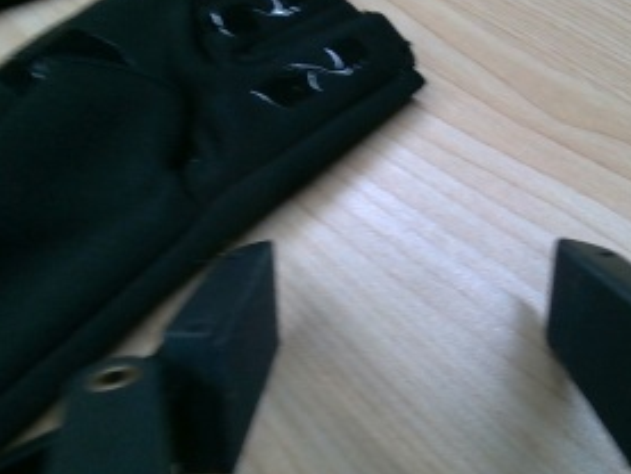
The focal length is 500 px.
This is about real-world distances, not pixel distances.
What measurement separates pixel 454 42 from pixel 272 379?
11.2cm

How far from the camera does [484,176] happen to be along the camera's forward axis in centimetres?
12.5

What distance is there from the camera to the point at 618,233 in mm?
113

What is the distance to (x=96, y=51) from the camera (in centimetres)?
13.1

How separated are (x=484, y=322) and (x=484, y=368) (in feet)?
0.033

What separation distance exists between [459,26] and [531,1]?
28mm

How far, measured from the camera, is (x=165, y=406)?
0.205 feet

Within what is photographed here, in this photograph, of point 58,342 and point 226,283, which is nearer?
point 226,283

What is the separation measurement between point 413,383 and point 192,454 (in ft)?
0.166

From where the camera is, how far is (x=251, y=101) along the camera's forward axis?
12.8 centimetres

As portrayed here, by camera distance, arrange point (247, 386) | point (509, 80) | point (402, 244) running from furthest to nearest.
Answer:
point (509, 80)
point (402, 244)
point (247, 386)

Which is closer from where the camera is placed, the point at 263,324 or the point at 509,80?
the point at 263,324

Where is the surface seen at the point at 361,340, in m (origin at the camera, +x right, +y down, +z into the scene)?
(0.010, 0.023, 0.108)

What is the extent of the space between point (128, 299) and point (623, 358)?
0.315 feet

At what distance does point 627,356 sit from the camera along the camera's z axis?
0.211 feet

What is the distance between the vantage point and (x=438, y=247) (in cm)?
11.7

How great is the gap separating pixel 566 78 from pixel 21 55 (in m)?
0.145

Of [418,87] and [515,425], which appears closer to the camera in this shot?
[515,425]

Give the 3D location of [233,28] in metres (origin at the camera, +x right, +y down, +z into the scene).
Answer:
(-0.022, -0.058, 0.140)

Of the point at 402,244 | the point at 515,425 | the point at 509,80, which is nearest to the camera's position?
the point at 515,425

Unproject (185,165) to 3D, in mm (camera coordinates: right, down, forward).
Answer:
(-31, -17, 125)

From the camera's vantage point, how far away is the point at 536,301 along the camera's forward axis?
0.353 ft

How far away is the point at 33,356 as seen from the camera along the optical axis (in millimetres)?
105
